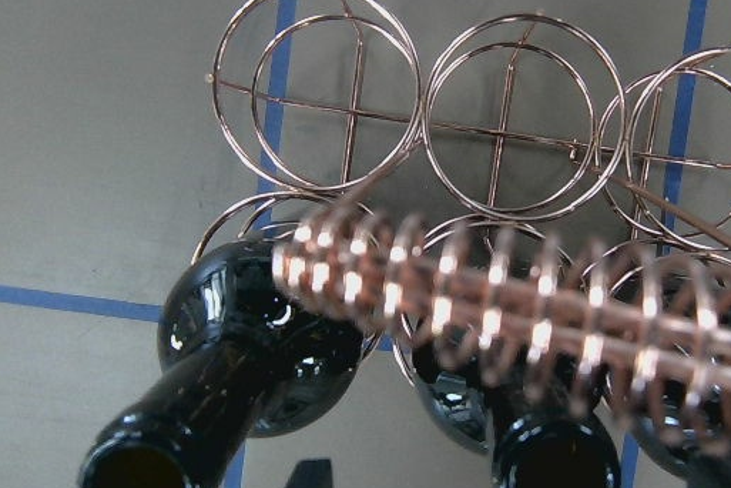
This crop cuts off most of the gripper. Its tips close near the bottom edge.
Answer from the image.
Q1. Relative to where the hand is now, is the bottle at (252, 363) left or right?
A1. Looks like left.

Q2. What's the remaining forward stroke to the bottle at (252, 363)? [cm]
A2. About 3.0cm.

